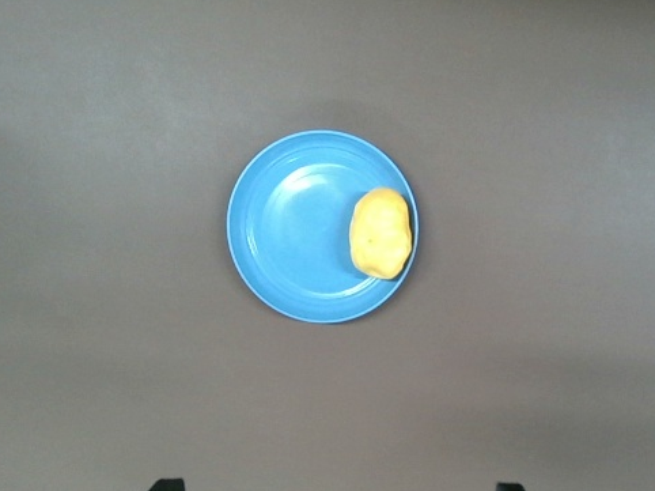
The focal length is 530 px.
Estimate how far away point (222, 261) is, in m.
0.579
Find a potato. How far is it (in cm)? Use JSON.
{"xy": [381, 233], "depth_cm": 52.1}
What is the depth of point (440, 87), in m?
0.552
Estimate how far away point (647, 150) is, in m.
0.561
